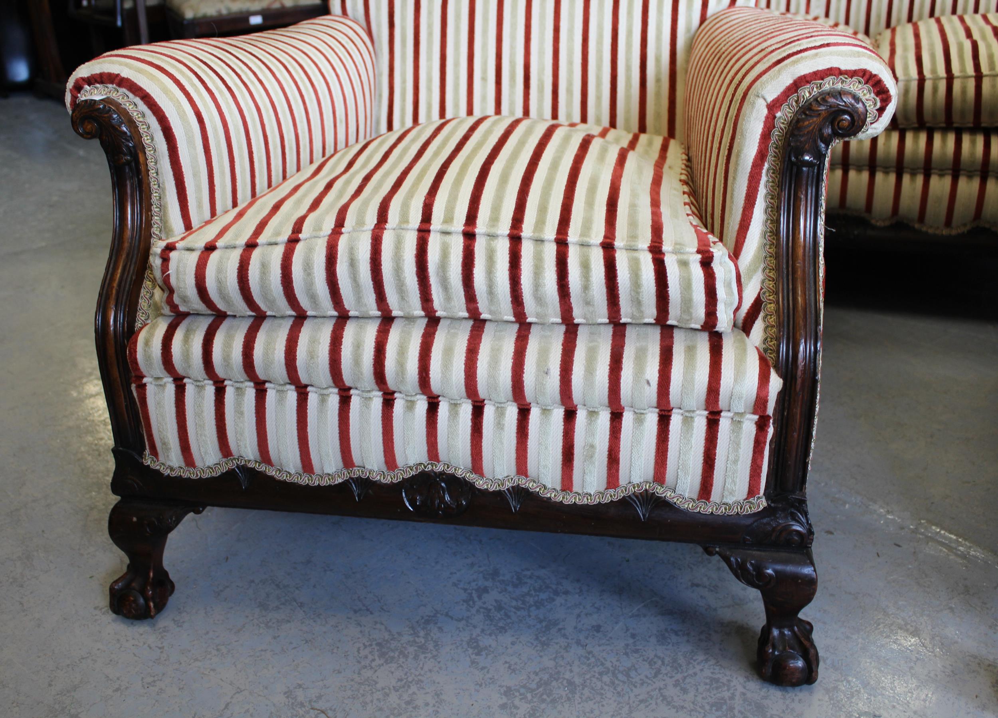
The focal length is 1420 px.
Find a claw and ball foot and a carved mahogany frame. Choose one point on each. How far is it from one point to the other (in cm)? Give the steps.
Claw and ball foot: at (781, 609), depth ≈ 134.5 cm
Carved mahogany frame: at (456, 501), depth ≈ 137.1 cm
Difference across the image ≈ 32.4 cm
Depth difference = 137.1 − 134.5 = 2.6 cm
Distance = √(difference across the image² + depth difference²) = √(32.4² + 2.6²) = 32.5 cm
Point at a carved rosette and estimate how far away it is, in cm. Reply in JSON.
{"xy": [825, 125], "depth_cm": 126.4}
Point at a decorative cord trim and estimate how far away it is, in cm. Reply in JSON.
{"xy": [471, 476], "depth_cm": 135.3}
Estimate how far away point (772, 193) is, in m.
1.302
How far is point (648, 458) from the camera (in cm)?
131.7
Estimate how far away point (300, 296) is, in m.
1.336
